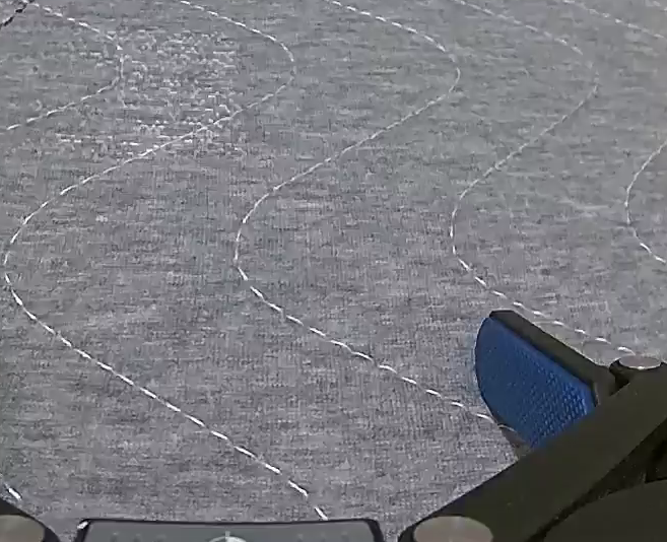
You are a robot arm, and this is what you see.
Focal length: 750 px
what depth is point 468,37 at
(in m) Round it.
0.25 m
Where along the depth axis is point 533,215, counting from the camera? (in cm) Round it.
20 cm
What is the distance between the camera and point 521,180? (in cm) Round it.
21 cm
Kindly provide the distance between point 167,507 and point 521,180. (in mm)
129 mm
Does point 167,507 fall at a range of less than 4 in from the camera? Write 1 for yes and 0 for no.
0
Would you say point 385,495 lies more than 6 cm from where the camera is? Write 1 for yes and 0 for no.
1
